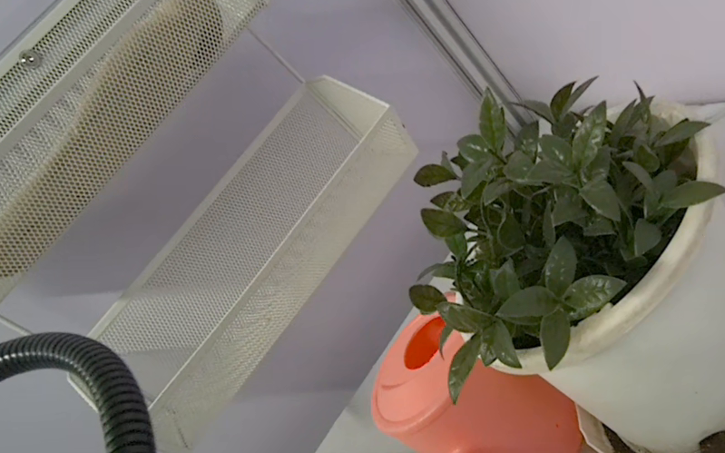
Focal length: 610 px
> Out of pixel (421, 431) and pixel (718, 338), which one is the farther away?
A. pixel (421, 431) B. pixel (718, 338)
A
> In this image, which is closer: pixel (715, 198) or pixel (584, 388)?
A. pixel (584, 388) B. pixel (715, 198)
B
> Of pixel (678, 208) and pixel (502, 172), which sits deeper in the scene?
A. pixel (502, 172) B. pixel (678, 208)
A
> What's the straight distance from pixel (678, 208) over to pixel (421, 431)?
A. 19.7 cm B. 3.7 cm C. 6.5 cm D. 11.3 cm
A
